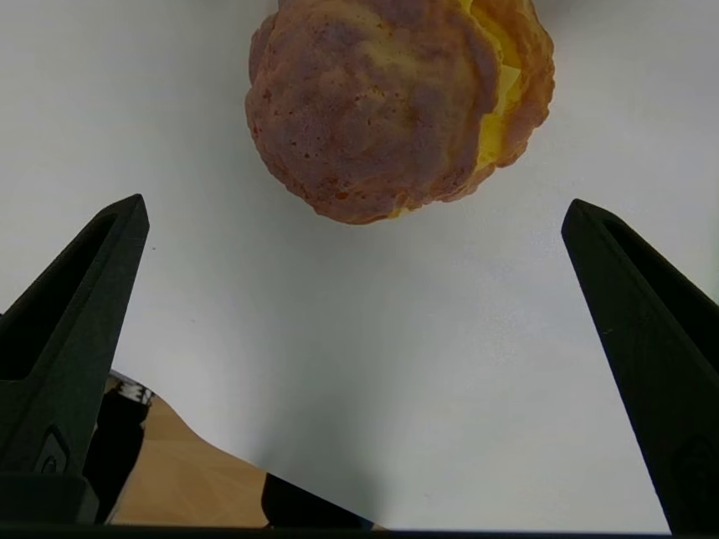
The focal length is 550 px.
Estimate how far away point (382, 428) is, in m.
0.276
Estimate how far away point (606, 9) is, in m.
0.148
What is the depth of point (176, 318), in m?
0.253
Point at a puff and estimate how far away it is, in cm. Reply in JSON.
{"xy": [398, 74], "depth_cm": 11.1}
